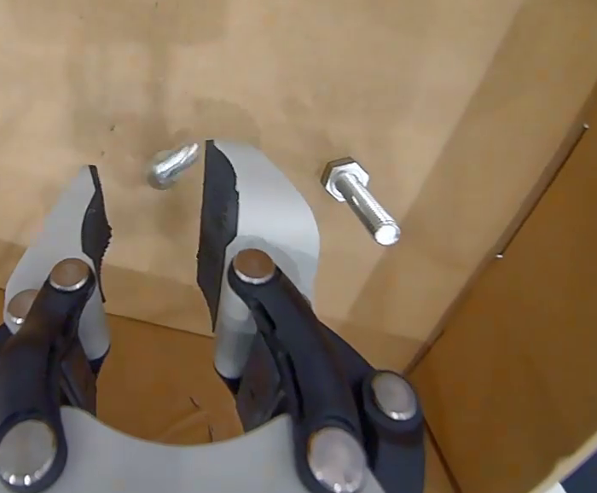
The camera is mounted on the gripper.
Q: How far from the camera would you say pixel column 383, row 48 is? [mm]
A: 129 mm.
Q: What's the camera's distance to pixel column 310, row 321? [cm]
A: 8.4 cm.
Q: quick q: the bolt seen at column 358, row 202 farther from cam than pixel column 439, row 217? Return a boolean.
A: False
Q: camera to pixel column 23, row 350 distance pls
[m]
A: 0.065 m.
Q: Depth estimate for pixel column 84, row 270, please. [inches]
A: 3.2 in.
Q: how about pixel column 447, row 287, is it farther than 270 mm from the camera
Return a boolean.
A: False
